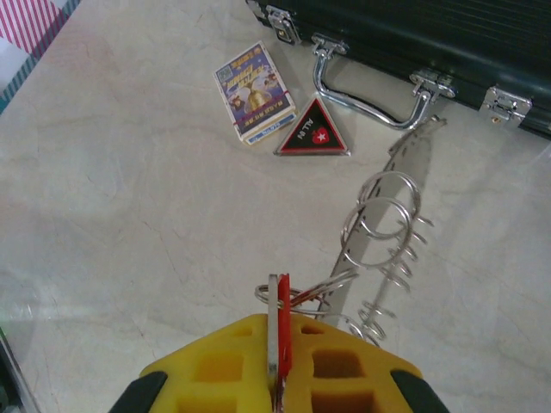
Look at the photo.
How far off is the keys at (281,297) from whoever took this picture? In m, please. 0.079 meters.
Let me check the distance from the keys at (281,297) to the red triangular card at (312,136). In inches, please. 9.4 inches.
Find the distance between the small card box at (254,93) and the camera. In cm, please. 31.9 centimeters.
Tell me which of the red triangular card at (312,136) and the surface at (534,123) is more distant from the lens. The red triangular card at (312,136).
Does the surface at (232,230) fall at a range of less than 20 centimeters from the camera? No.
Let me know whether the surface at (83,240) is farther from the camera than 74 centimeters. No.
